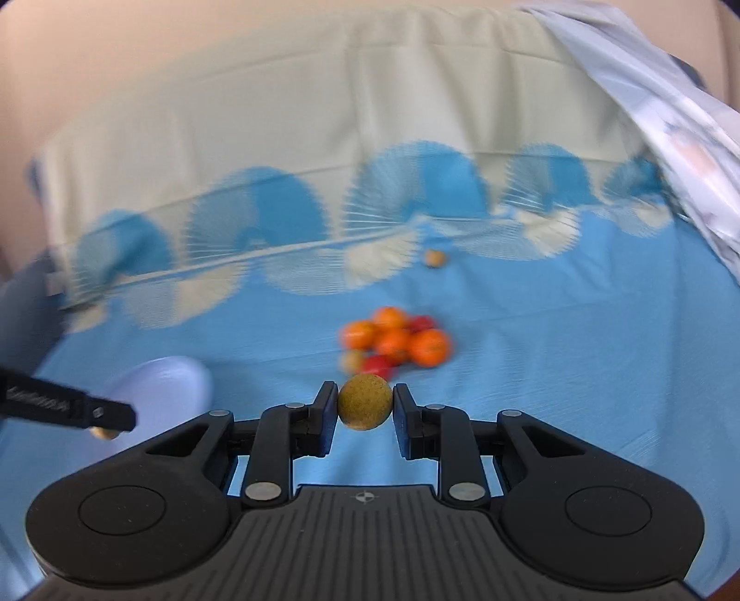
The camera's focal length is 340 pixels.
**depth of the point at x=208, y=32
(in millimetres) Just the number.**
474

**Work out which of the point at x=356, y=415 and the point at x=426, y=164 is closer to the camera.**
point at x=356, y=415

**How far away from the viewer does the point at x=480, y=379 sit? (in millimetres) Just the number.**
319

